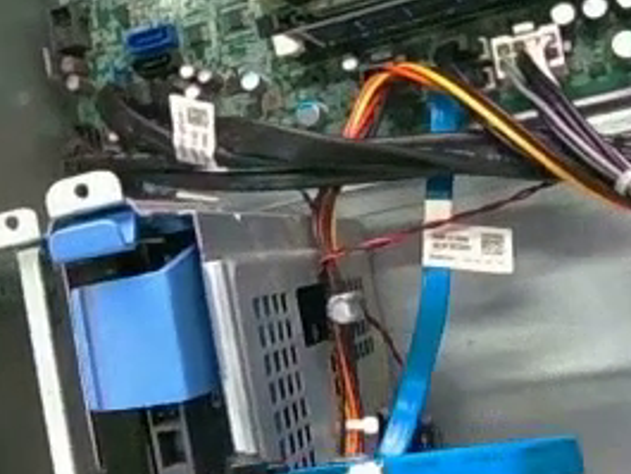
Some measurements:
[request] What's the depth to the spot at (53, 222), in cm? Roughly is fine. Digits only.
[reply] 19
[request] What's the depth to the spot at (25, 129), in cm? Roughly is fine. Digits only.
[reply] 30
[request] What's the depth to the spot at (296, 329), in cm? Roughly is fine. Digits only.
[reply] 24
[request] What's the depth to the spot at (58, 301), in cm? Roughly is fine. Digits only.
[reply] 20
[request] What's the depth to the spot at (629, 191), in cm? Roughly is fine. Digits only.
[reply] 24
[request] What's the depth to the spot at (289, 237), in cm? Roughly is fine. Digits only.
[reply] 25
